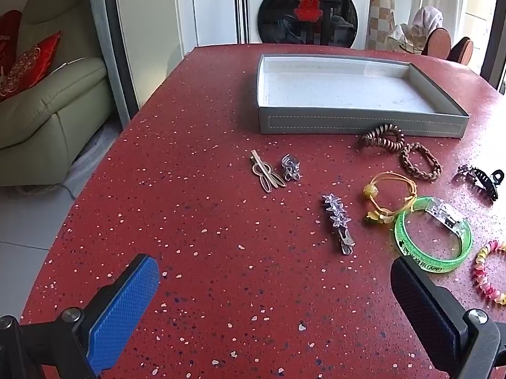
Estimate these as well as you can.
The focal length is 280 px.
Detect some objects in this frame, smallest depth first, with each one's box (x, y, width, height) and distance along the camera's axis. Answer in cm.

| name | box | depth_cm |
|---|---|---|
| green wristband | [394, 197, 79, 76] | 20.3 |
| black hair claw clip | [457, 165, 48, 37] | 24.5 |
| brown beaded bracelet | [400, 143, 42, 39] | 27.3 |
| brown spiral hair tie | [360, 124, 45, 29] | 31.6 |
| gray white tray | [257, 55, 212, 83] | 40.5 |

